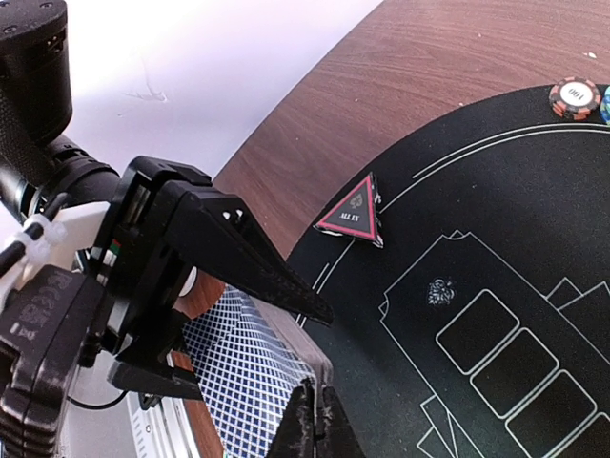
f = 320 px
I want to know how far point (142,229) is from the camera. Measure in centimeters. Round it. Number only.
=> 11
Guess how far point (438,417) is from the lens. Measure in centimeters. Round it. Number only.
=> 16
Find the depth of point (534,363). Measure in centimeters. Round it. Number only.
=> 14
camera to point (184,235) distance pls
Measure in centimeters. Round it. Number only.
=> 11
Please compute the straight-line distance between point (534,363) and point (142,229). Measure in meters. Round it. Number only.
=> 0.20
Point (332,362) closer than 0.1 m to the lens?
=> No.
